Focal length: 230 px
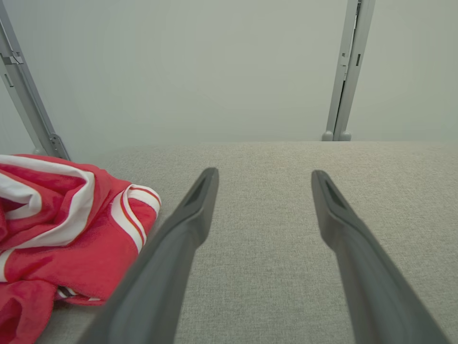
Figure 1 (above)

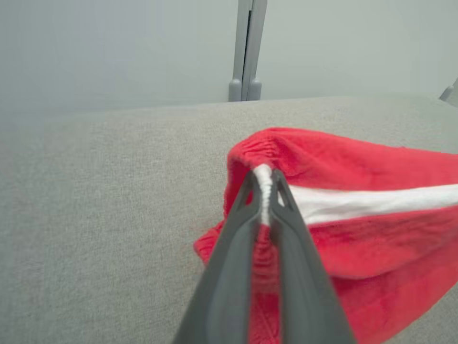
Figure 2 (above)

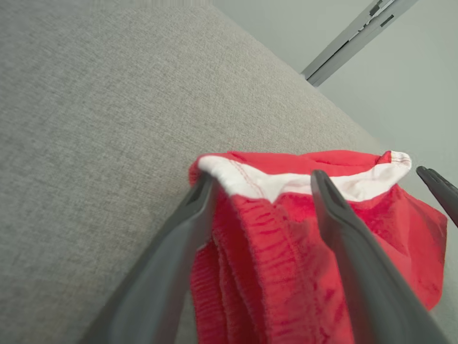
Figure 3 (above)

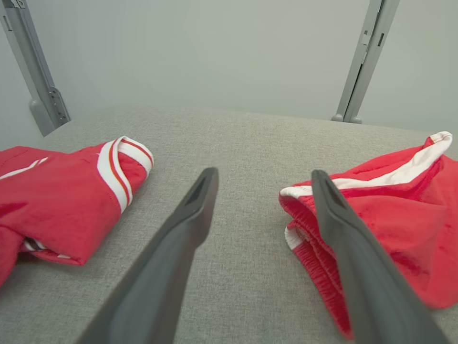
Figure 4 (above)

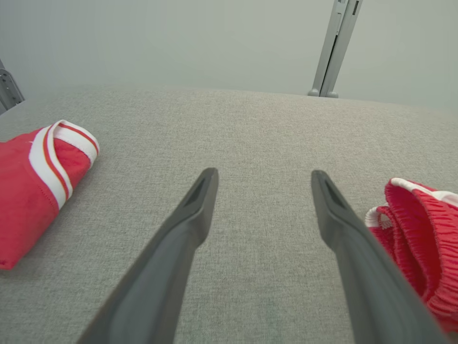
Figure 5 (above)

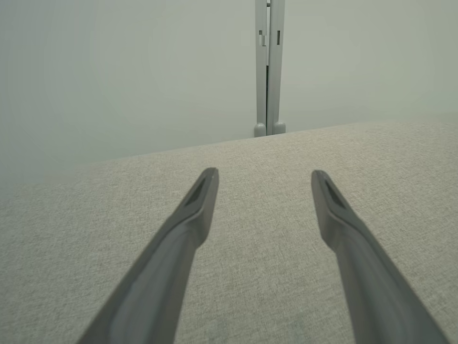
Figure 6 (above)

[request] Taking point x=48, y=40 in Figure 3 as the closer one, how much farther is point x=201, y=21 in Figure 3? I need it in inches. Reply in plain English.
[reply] Depth difference is 3.9 inches.
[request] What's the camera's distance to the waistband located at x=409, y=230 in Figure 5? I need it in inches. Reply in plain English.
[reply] About 6.1 inches from the camera.
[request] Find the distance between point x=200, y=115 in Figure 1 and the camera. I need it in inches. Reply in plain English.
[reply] About 31.4 inches.
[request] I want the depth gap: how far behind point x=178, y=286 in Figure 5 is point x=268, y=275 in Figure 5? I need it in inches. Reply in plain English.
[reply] It's 4.1 inches deeper.
